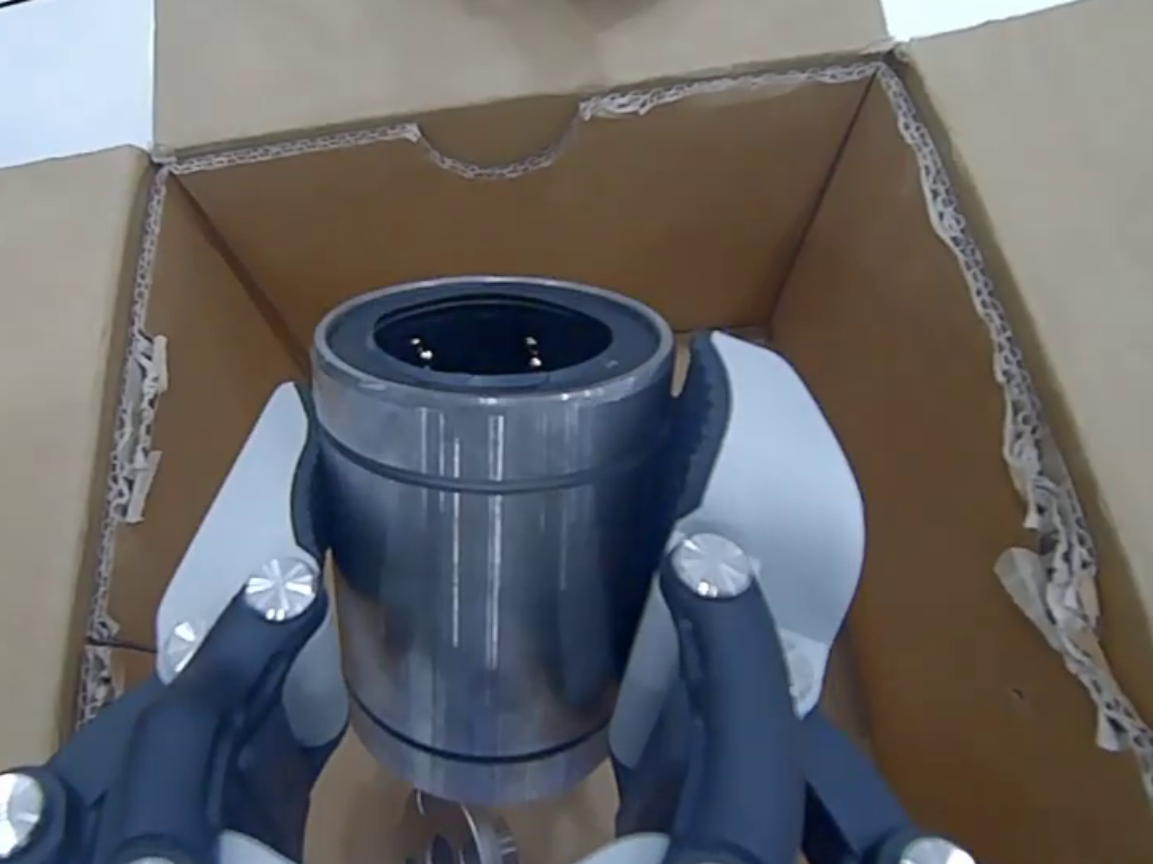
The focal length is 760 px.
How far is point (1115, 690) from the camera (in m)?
0.149
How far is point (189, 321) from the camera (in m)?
0.244
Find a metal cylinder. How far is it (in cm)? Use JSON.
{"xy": [494, 423], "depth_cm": 8.6}
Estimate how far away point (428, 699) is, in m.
0.102
